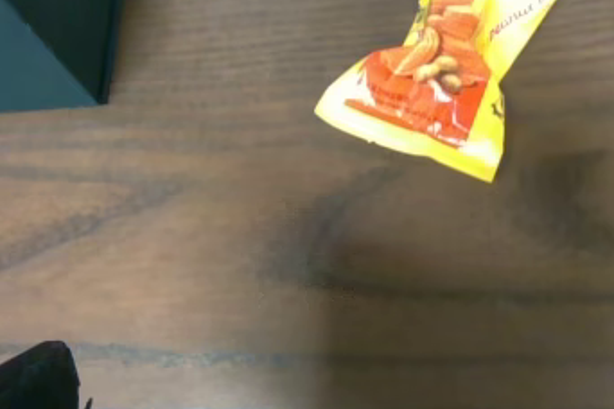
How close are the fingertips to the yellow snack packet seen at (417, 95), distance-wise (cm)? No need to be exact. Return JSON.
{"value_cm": 12}

